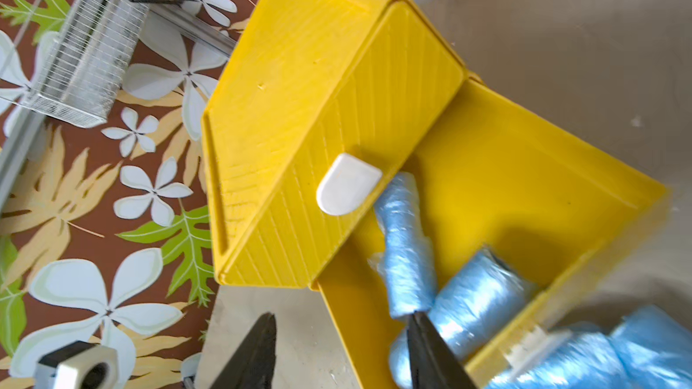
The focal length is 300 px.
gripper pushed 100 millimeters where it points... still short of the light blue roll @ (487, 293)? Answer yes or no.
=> no
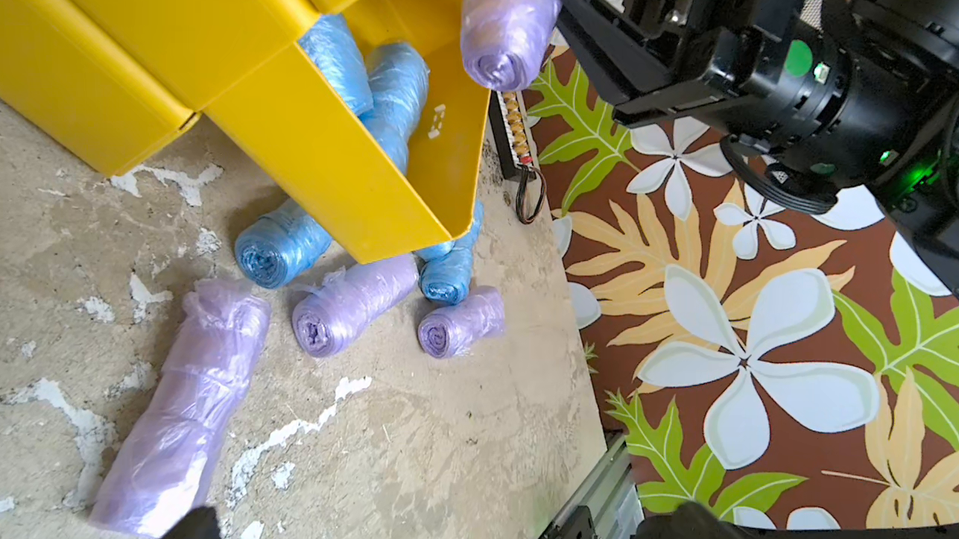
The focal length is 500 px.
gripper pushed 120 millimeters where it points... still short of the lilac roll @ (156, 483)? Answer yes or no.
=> no
